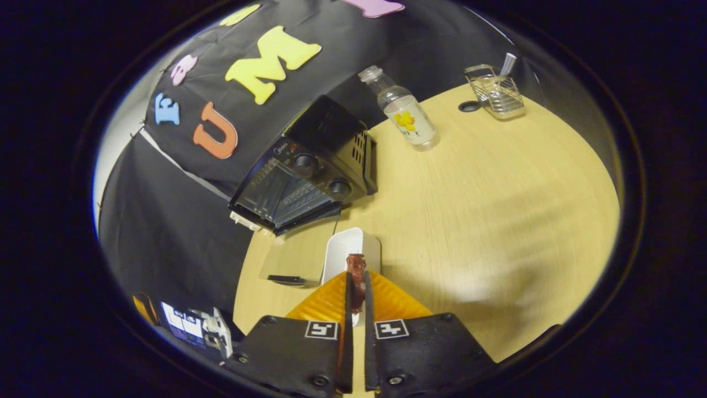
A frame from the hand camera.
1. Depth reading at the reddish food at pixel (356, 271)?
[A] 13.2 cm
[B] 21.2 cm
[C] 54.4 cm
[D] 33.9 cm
[A]
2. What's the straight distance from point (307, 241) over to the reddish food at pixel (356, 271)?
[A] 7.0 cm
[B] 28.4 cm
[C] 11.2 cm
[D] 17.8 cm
[B]
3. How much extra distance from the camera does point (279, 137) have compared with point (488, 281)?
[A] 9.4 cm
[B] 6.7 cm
[A]
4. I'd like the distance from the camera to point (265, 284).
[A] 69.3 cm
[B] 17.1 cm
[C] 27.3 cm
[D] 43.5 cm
[D]
